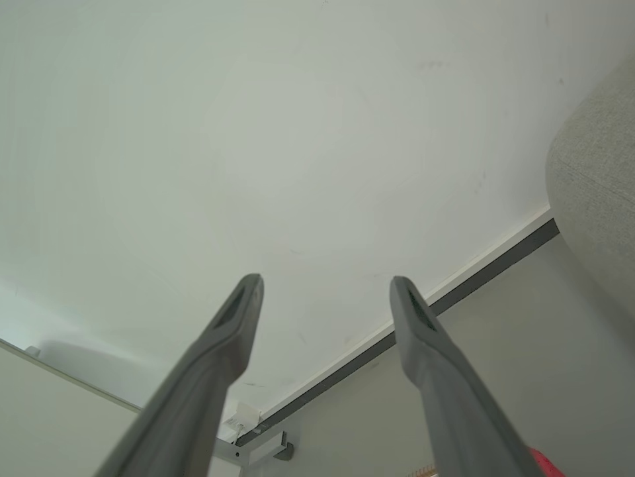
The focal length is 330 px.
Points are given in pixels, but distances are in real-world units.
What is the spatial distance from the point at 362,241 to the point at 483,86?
35.1cm

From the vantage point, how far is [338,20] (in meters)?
0.504

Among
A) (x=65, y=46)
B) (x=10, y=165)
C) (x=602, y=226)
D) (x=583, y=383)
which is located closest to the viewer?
(x=602, y=226)

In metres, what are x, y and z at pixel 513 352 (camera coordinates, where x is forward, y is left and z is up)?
(0.565, -0.367, -0.213)

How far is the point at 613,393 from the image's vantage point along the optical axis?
405 mm

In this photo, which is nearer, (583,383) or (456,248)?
(583,383)

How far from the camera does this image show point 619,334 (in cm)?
44.5

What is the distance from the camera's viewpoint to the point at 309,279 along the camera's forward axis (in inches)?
29.46

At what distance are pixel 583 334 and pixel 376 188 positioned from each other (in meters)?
0.435

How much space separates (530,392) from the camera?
0.496 m

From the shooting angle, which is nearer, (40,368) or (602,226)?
(602,226)

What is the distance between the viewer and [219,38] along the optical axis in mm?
529

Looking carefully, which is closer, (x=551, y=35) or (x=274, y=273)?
(x=551, y=35)

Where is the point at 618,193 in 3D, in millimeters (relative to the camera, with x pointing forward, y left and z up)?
(245, -243, 38)

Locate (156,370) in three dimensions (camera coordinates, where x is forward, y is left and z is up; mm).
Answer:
(963, 495, -402)

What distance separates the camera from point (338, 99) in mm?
558

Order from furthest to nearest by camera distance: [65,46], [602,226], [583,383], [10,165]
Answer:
[10,165]
[65,46]
[583,383]
[602,226]

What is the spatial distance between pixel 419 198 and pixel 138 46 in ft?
1.807

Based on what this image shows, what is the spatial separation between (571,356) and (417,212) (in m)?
0.362

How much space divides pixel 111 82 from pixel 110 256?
38.8 cm

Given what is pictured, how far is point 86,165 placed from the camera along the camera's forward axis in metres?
0.655

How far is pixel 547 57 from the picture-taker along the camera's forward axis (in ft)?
1.639

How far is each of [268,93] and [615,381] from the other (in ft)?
2.282
